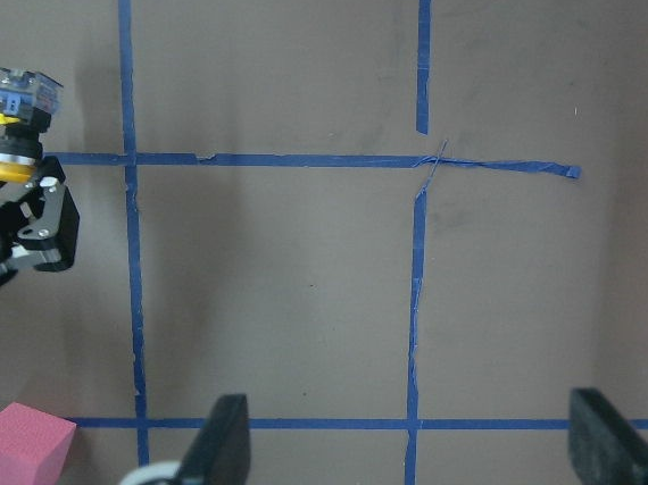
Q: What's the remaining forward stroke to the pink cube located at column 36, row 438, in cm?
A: Around 25.8 cm forward.
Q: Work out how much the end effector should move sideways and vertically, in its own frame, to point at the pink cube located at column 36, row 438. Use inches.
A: The gripper should go 11.3 in left and 6.2 in down.
